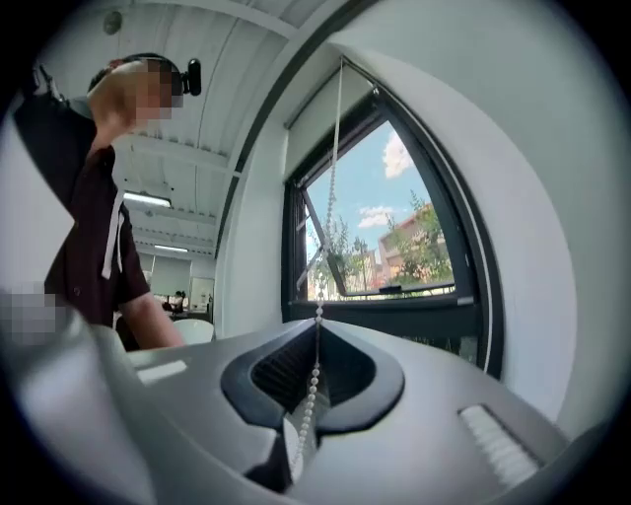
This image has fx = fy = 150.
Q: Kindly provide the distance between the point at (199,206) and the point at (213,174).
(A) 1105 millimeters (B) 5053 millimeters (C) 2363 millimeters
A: (A)
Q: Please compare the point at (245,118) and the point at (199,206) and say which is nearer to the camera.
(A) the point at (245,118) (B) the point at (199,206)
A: (A)
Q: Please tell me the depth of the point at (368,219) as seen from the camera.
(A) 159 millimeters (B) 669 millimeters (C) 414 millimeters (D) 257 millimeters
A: (B)
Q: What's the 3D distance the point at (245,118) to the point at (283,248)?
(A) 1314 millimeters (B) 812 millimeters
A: (A)
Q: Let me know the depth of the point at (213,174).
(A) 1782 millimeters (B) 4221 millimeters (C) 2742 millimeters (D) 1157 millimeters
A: (A)
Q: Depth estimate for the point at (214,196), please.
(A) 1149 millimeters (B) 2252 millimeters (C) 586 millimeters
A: (B)
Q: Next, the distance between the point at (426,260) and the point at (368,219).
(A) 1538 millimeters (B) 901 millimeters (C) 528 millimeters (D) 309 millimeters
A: (D)
